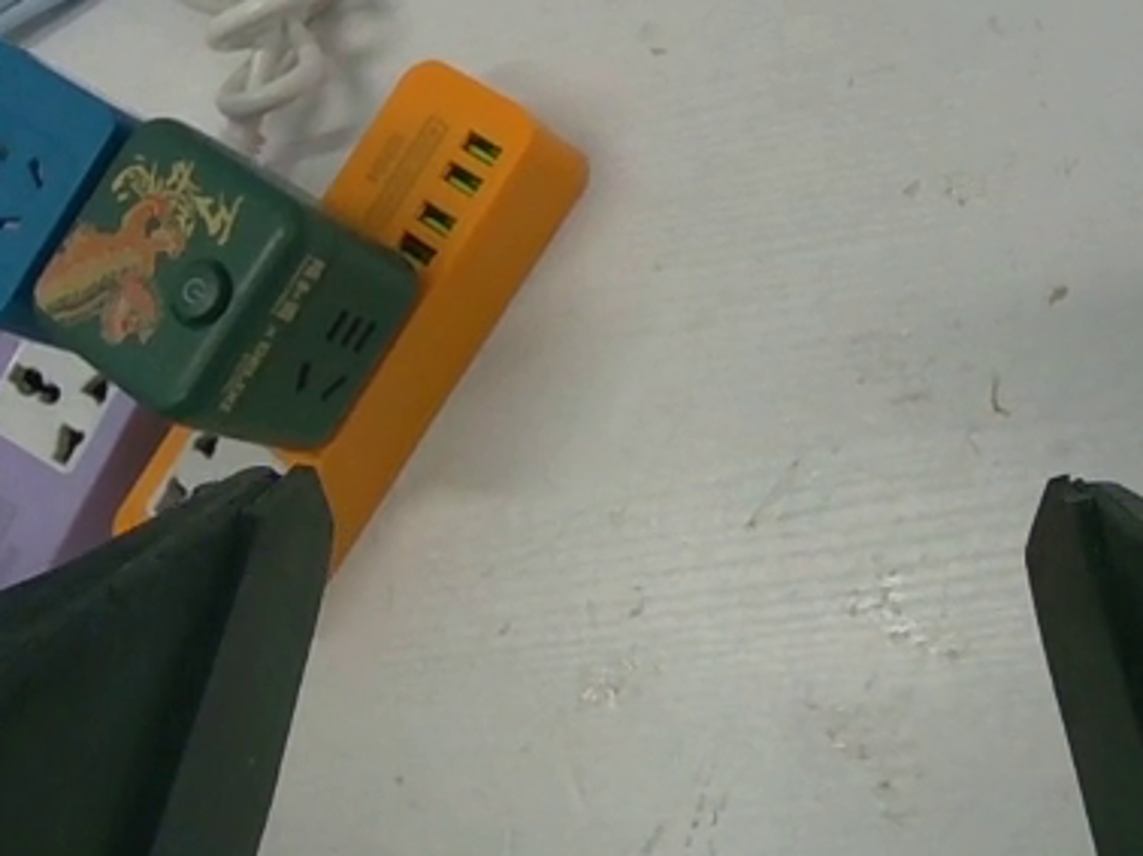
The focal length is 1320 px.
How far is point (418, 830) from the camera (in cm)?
33.0
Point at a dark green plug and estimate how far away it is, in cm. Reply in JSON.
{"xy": [225, 300], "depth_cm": 28.0}
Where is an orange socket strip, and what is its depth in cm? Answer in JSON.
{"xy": [458, 189], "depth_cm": 34.0}
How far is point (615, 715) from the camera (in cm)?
32.0
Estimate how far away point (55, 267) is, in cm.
29.6
